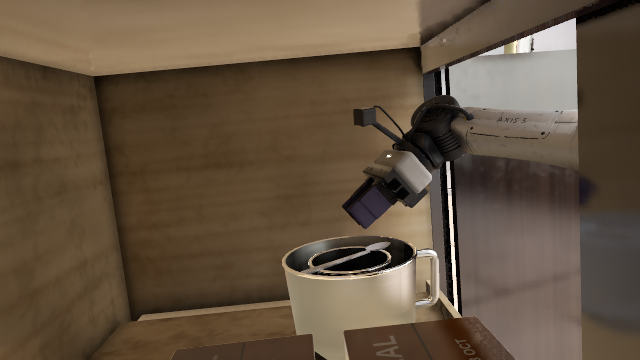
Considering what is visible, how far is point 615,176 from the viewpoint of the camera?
33.1 centimetres

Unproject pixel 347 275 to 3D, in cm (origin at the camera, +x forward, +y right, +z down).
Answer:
(52.9, 3.2, 11.3)

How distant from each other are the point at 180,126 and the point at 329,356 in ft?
1.443

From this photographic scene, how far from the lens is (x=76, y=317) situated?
61.3 cm

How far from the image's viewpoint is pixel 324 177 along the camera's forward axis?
2.512 feet

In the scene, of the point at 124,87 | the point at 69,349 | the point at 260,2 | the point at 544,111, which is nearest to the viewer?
the point at 260,2

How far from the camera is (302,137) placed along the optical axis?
756 millimetres

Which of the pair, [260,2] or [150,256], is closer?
[260,2]

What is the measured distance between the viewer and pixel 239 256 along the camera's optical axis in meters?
0.778

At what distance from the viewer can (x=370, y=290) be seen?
1.641 feet

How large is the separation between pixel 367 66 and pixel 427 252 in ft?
1.072

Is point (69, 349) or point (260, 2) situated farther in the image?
point (69, 349)

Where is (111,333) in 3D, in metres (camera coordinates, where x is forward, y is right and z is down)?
(0.709, -0.329, 0.242)

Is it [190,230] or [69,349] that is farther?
[190,230]

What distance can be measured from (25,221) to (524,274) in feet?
2.546

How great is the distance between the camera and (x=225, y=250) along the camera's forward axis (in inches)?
30.56

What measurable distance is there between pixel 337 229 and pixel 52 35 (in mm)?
502

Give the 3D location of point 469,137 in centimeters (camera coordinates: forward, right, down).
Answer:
(58.2, 19.4, -5.5)

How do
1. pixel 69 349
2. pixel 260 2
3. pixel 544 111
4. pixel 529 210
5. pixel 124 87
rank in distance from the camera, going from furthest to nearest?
pixel 529 210 > pixel 124 87 > pixel 69 349 > pixel 544 111 > pixel 260 2

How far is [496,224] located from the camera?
78.6 centimetres

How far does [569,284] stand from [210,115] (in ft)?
2.345

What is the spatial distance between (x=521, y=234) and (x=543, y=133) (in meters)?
0.349

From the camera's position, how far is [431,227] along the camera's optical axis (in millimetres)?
783
